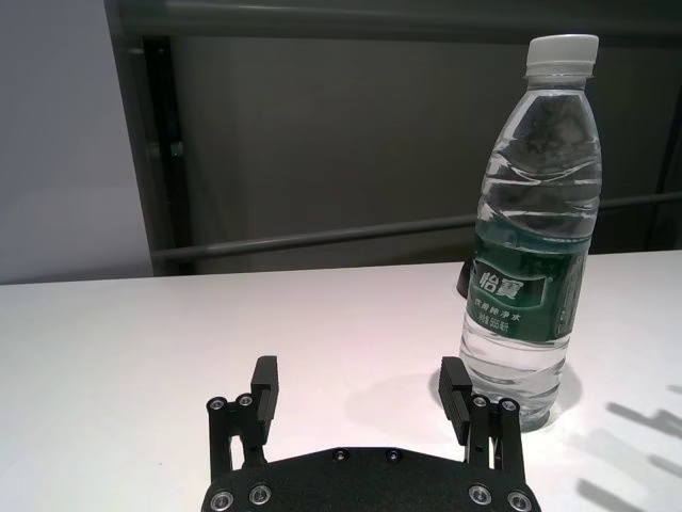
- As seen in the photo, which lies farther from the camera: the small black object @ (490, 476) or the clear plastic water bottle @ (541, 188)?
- the clear plastic water bottle
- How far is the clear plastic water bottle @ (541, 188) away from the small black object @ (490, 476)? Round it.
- approximately 0.15 meters
